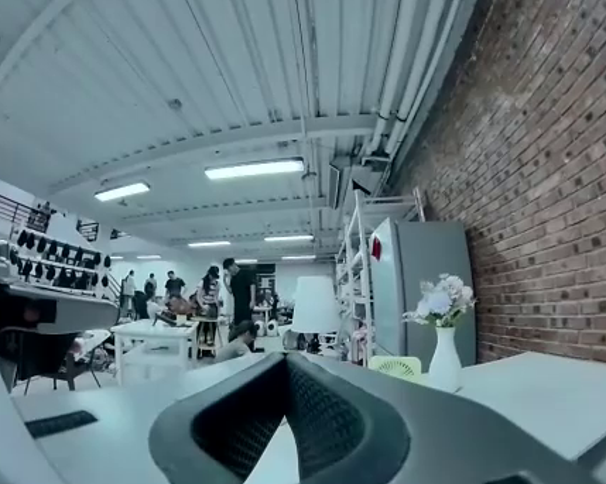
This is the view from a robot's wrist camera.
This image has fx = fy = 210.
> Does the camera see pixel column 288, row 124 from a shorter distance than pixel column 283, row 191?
Yes.
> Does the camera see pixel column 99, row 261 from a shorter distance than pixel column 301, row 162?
No.
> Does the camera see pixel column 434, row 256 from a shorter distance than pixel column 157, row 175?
Yes.
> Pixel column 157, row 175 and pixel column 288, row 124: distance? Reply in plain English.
Approximately 2.35 m.
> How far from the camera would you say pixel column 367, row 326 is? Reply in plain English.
1.67 m from the camera.
